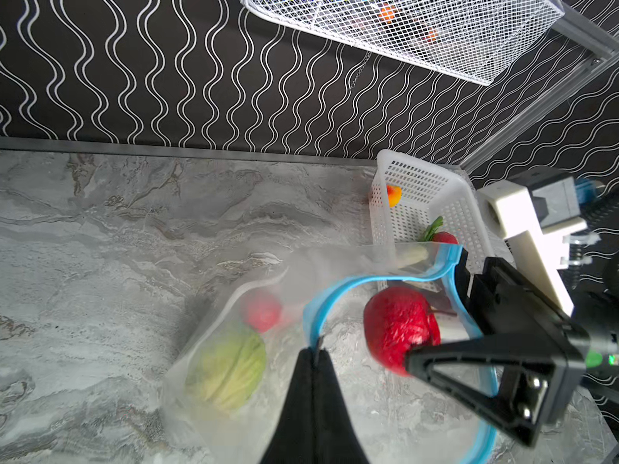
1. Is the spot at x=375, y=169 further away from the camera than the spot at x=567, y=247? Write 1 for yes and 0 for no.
1
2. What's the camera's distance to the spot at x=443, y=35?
29.3 centimetres
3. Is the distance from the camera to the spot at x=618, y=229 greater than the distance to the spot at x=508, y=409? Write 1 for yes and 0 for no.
1
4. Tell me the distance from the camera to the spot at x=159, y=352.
35.6 centimetres
